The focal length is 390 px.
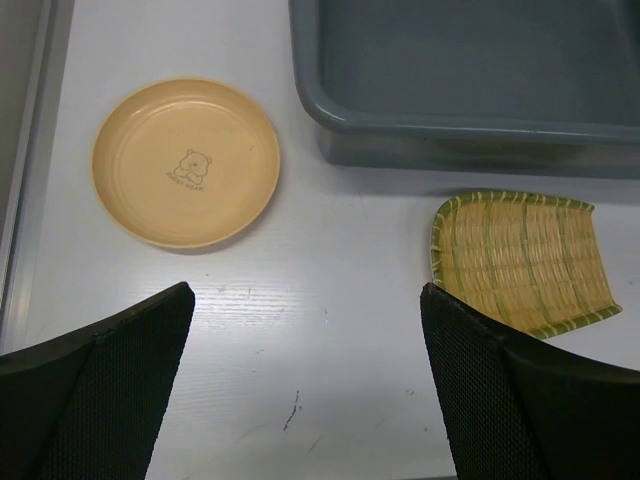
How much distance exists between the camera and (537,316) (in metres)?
0.421

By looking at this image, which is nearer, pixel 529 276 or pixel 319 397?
pixel 319 397

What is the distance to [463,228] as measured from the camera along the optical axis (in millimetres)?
442

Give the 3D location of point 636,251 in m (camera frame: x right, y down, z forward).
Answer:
(0.389, 0.010, 0.477)

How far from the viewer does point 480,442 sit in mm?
92

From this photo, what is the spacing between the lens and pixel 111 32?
463mm

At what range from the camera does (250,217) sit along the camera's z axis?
413 millimetres

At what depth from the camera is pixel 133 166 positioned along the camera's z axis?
16.68 inches

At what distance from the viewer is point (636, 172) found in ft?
1.533

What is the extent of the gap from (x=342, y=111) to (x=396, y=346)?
0.247 meters

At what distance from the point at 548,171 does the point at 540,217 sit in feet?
0.203

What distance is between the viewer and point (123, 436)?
3.78 inches

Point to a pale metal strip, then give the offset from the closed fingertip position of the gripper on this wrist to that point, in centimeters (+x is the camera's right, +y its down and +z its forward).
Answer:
(30, 150), offset (-31.2, -11.9, 27.7)

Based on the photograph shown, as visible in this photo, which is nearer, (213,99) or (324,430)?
(324,430)

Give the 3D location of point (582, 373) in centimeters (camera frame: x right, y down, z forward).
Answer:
(4.4, 2.2, 6.5)

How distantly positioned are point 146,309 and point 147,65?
17.44 inches

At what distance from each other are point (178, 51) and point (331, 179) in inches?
9.50

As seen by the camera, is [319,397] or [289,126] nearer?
[319,397]
